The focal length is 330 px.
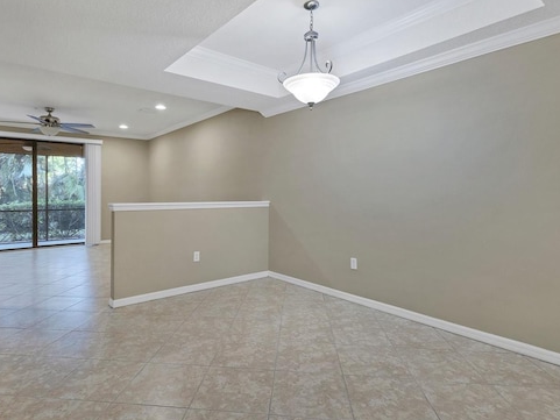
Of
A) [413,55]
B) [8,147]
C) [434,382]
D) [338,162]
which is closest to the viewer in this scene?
[434,382]

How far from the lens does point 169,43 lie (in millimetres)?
2575

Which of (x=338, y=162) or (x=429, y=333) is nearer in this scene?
(x=429, y=333)

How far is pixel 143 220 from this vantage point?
140 inches

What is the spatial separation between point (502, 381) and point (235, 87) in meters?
3.41

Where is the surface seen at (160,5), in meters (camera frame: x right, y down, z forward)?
(-0.78, -1.33, 2.06)

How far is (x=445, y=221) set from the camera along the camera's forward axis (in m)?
3.00

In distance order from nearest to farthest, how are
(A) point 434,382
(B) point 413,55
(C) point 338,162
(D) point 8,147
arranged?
1. (A) point 434,382
2. (B) point 413,55
3. (C) point 338,162
4. (D) point 8,147

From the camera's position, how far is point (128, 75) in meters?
3.17

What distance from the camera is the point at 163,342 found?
8.59 ft

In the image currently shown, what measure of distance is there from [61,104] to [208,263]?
11.9 feet

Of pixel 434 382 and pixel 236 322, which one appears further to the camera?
pixel 236 322

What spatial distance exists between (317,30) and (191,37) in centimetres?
117

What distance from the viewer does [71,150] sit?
280 inches

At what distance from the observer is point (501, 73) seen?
2.64 meters

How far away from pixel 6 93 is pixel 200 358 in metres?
4.78

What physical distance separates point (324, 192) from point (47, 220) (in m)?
6.41

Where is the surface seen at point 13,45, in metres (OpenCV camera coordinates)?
(-2.13, -1.31, 2.46)

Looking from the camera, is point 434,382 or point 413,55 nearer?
point 434,382

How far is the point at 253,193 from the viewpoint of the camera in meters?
4.93

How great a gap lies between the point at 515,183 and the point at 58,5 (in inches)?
135

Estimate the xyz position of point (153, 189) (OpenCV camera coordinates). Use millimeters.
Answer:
(-3104, -514, 7816)

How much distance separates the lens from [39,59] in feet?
8.92
